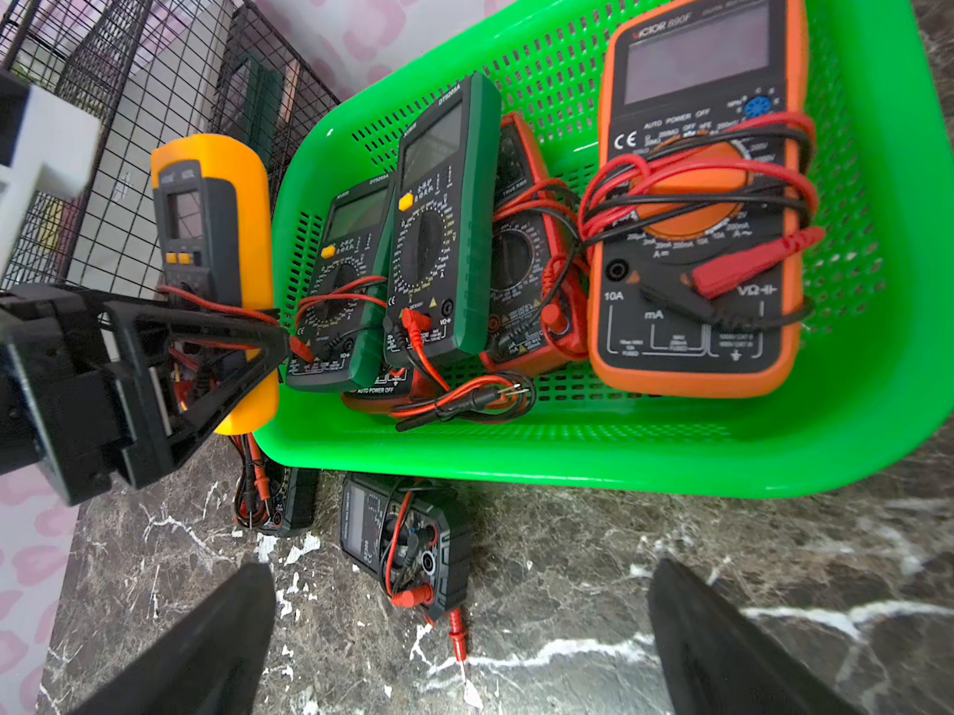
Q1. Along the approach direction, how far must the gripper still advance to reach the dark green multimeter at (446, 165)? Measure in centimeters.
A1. Still 21.2 centimeters.

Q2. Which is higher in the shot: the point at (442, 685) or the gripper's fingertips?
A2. The gripper's fingertips are higher in the shot.

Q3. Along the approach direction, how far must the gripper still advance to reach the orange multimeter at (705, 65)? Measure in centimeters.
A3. Still 15.1 centimeters.

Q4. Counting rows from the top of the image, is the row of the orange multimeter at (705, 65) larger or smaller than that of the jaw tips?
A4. The row number is smaller for the orange multimeter at (705, 65).

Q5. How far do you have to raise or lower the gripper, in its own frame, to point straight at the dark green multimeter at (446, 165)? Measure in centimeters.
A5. The gripper's vertical error to the dark green multimeter at (446, 165), expressed in its own frame, is 7.7 centimeters up.

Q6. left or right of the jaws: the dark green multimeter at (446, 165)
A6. Should be left.

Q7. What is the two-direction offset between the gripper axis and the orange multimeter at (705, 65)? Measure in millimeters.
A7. To center the orange multimeter at (705, 65) on the tool axis, the gripper moves 107 millimeters to the right and 117 millimeters up.

